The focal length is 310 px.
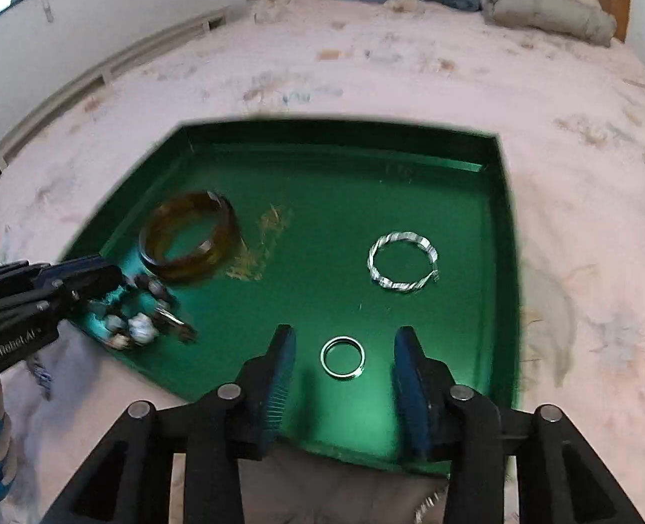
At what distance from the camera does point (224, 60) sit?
58.9 cm

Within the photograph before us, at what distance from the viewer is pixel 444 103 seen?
29.7 centimetres

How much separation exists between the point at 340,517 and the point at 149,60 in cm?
181.1

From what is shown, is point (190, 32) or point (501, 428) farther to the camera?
point (190, 32)

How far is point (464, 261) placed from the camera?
0.538 ft

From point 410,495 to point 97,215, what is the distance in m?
0.283

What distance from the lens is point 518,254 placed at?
12.6 centimetres

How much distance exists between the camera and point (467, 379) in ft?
0.407

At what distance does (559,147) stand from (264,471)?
0.353 m

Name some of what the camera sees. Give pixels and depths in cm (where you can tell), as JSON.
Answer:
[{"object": "green tray", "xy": [498, 223], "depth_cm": 16.2}, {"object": "beaded bracelet", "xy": [138, 313]}, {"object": "twisted silver bracelet", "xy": [403, 261]}, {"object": "brown bangle", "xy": [191, 238]}, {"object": "small silver ring", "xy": [342, 356]}]

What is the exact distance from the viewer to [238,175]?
24.8 cm

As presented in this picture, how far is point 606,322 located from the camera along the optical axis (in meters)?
0.121

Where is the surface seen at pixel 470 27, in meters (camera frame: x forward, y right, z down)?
(0.648, 0.429, -0.704)

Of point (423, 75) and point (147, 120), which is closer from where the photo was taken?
point (423, 75)

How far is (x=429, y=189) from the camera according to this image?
0.205 m

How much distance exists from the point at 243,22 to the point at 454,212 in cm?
123.7

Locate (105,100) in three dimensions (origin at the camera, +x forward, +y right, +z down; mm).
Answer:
(569, -569, -404)
